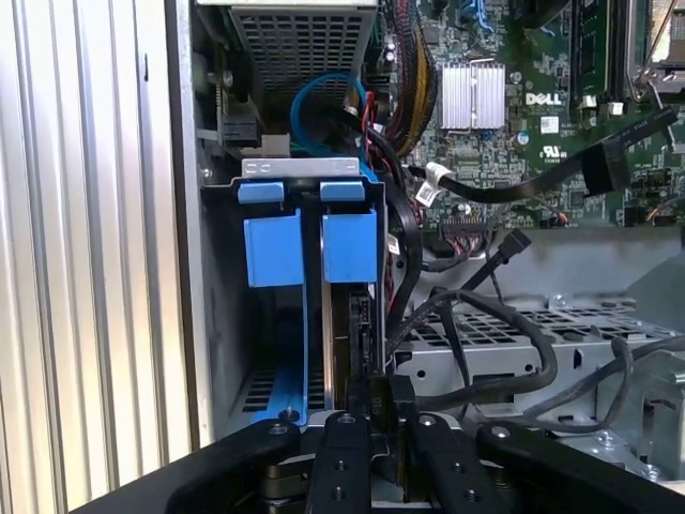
Of the point at (194,211) and the point at (468,394), the lower depth value goes to the point at (194,211).
The segment joining the point at (194,211) and the point at (105,464) has a length of 11 inches.
The scene depth at the point at (95,443) is 12 inches.
For the point at (410,457) versus the point at (105,464), closer to the camera is the point at (410,457).
The vector from the point at (468,394) to the point at (95,443) has a length of 11 inches.
From the look of it, the point at (437,123) is 12 inches from the camera.
